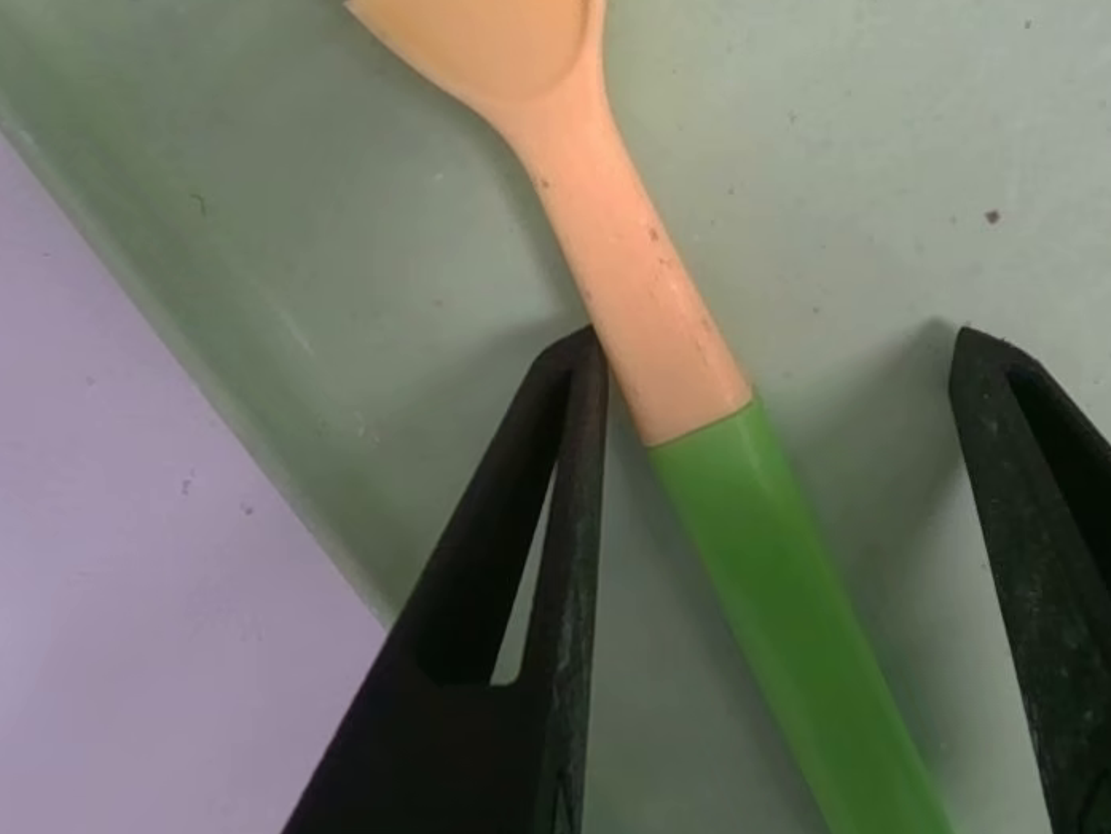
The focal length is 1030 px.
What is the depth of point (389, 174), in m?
0.120
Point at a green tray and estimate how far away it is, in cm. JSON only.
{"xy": [1041, 69], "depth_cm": 11.4}
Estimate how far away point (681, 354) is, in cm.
11.7
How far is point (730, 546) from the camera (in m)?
0.121
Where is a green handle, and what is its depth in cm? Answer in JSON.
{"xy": [722, 468], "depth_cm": 11.9}
